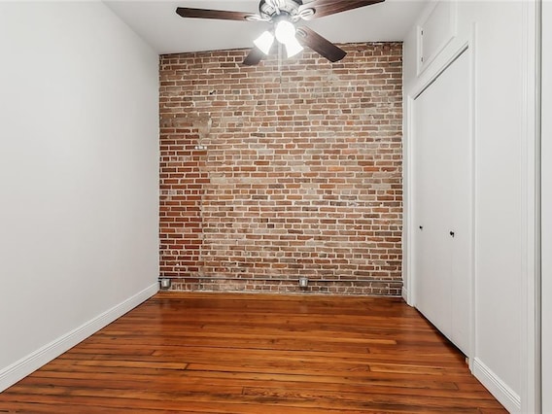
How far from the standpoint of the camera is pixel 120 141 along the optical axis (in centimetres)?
317

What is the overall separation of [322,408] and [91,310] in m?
2.02

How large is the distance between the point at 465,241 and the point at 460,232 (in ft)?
0.31

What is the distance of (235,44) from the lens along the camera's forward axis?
3682mm

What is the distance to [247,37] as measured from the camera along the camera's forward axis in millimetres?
3507

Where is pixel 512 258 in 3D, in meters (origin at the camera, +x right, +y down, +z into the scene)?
(1.19, 0.26, 1.65)

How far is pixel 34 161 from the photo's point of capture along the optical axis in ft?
7.16

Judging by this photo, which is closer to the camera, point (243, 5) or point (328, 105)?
point (243, 5)

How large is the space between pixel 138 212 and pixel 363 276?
2.49 m

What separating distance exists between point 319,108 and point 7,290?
121 inches

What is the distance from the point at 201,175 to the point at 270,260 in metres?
1.25

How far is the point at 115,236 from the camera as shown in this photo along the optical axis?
309 centimetres

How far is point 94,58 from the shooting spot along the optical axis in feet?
9.19

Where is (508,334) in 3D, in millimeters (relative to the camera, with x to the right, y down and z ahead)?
(1204, 661, 1695)

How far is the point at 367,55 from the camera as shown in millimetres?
3613

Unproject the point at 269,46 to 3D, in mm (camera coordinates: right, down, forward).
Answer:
(-47, -1264, 2644)

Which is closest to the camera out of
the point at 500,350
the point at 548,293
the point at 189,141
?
the point at 548,293

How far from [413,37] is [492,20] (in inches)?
58.4

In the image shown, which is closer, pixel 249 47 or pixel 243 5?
pixel 243 5

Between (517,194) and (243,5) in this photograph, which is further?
(243,5)

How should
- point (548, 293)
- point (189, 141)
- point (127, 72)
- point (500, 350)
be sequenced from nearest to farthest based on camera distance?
1. point (548, 293)
2. point (500, 350)
3. point (127, 72)
4. point (189, 141)

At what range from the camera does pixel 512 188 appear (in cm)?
164

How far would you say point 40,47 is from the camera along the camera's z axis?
2.25 metres
